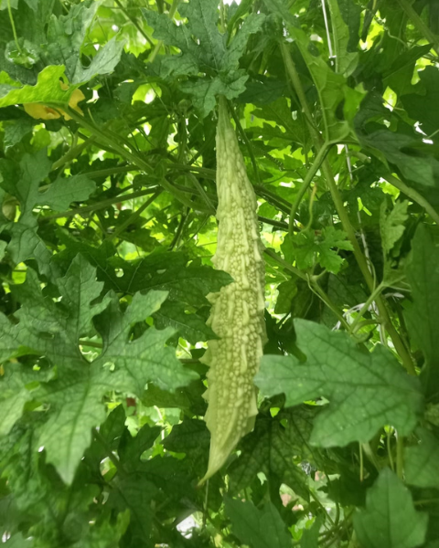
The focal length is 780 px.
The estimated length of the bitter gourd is 0.266 metres.
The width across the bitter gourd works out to 0.037 metres.
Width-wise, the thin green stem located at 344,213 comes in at 0.007 metres.
